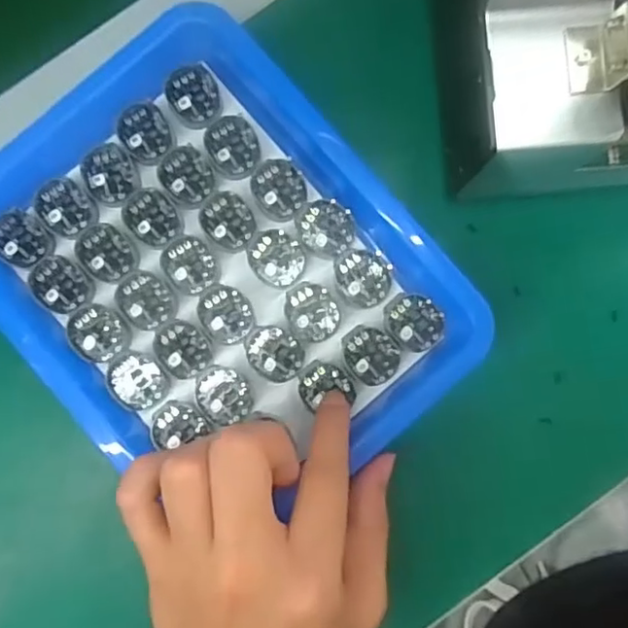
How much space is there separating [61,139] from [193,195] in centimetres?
6.7

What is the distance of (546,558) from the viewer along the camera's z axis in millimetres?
404

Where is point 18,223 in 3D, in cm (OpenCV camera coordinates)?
(-14.1, -4.3, 29.9)

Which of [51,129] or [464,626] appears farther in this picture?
[464,626]

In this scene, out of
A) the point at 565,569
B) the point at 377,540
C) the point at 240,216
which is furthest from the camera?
the point at 565,569

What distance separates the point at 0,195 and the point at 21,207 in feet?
0.03

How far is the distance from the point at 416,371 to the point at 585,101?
0.434 ft

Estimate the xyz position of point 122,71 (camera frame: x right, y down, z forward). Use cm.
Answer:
(-9.0, -11.3, 29.3)

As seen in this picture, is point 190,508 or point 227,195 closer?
point 190,508

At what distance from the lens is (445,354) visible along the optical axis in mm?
288

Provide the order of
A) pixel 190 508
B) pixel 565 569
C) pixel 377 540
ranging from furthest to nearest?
pixel 565 569 → pixel 377 540 → pixel 190 508

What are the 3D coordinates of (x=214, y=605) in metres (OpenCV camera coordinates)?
(-0.036, 0.106, 0.229)

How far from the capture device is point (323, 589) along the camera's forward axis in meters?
0.22

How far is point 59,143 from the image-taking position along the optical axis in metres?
0.30

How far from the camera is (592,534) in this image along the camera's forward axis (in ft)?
1.30

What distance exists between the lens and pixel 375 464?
27.9 cm

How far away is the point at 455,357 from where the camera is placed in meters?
0.29

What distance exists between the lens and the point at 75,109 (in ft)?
0.96

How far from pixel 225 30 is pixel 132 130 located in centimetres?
6.4

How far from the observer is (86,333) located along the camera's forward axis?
0.29 meters

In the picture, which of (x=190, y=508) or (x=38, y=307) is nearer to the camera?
(x=190, y=508)

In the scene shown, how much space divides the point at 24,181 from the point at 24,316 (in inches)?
2.51

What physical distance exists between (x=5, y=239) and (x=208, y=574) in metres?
0.18
